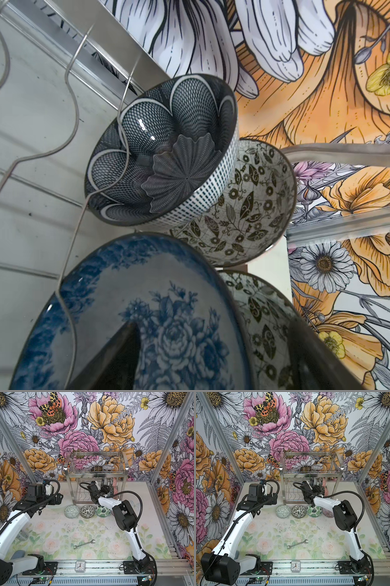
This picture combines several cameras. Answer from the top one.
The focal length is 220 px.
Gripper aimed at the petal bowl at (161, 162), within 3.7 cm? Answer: nope
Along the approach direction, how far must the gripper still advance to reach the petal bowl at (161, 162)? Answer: 12 cm
